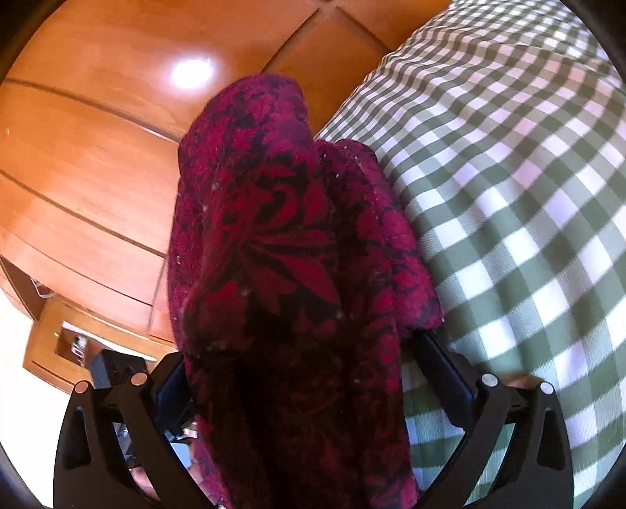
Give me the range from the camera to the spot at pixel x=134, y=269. The depth at the spot at pixel x=134, y=269 is 61.3cm.
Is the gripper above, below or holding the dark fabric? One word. Holding
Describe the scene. A black two-fingered gripper holds a bunched dark red and black cloth. A green and white checked fabric surface lies to the right. Shiny orange-brown wooden panels and a small open compartment are on the left.
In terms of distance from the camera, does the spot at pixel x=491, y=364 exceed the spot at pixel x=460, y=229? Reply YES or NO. NO.
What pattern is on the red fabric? It has a dark floral or leafy pattern.
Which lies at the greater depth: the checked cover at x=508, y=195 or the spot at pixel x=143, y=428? Comparing the spot at pixel x=143, y=428 and the checked cover at x=508, y=195, the more distant object is the checked cover at x=508, y=195.
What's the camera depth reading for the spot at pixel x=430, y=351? The depth of the spot at pixel x=430, y=351 is 9.7cm.
